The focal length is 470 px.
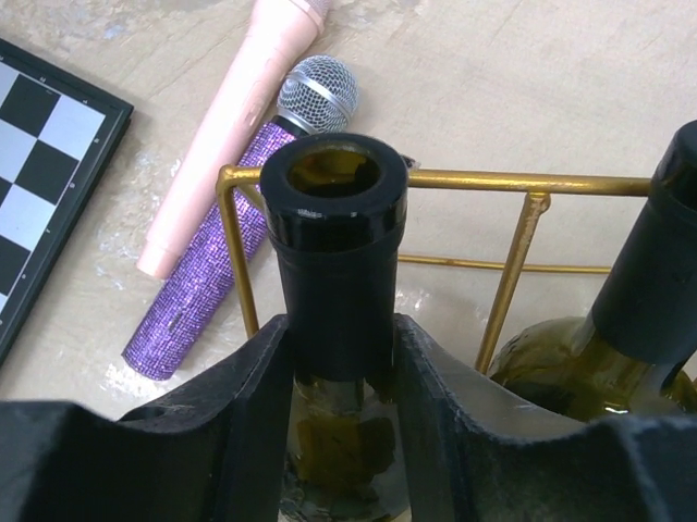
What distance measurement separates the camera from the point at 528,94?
1.104 ft

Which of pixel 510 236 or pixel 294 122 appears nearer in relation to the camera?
pixel 294 122

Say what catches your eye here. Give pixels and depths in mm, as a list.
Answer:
- wine rack [487, 181]: 123 mm

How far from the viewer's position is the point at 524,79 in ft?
1.11

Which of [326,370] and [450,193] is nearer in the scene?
[326,370]

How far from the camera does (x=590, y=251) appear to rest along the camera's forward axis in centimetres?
32.8

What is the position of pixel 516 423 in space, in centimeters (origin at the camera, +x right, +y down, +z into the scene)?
(2.4, 2.3, 6.7)

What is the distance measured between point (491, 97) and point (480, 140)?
0.107 feet

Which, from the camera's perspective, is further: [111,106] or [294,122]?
[111,106]

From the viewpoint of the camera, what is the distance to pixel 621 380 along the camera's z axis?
0.446 feet

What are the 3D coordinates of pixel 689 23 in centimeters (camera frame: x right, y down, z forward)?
(24.2, -16.9, 33.5)

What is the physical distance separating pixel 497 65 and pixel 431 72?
0.05 meters

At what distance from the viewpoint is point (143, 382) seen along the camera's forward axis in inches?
13.17

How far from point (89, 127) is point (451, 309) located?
28.1 centimetres

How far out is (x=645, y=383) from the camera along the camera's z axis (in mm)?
134

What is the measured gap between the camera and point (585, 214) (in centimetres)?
32.9

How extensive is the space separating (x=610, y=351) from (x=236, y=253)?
0.369 feet

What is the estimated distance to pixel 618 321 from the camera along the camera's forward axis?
127mm
